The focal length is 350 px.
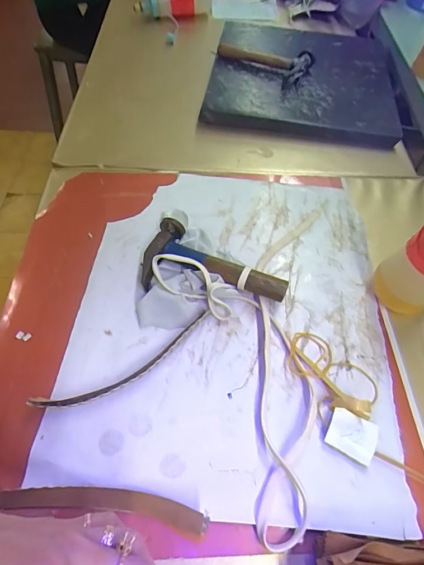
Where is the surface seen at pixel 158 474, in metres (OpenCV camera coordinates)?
(-0.044, 0.159, 0.290)

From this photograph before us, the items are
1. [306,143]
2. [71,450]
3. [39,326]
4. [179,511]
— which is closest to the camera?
[179,511]

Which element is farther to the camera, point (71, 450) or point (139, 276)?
point (139, 276)

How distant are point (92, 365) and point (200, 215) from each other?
221 mm

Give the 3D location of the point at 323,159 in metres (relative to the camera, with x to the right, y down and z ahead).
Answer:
(0.169, -0.186, 0.528)

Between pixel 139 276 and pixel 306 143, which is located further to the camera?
pixel 306 143

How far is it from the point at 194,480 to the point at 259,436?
2.62 inches

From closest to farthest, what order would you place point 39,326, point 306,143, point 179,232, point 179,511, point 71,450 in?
point 179,511 → point 71,450 → point 39,326 → point 179,232 → point 306,143

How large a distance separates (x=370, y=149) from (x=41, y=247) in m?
0.486

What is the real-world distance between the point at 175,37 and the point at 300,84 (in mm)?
272

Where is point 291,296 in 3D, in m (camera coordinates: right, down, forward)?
(0.088, 0.016, 0.390)

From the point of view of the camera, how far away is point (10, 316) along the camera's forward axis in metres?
0.354

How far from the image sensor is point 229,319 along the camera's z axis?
368 mm

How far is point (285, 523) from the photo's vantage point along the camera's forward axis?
0.275 meters

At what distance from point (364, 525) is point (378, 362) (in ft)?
0.472

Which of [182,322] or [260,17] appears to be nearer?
[182,322]

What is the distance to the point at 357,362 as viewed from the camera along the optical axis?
0.355 m

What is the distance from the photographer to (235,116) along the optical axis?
21.03 inches

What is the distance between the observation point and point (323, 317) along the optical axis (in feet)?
1.237

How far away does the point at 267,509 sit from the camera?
0.916ft

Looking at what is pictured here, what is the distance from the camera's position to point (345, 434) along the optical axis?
0.310 m

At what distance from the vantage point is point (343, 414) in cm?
32.1

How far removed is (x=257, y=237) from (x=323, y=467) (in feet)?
0.833
